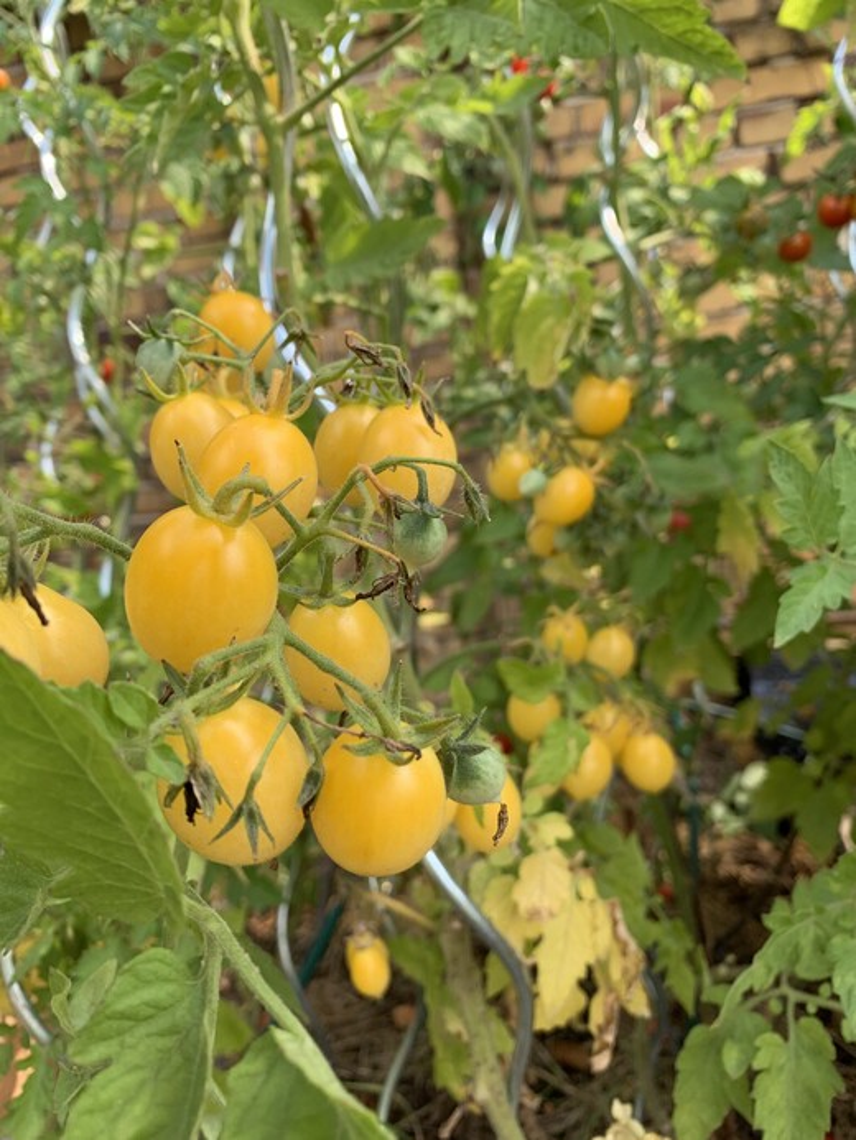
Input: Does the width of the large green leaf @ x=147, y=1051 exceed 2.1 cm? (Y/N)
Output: Y
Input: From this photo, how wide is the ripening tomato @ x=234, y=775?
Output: Approximately 3.0 cm
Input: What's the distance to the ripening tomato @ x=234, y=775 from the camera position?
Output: Approximately 29.3 cm
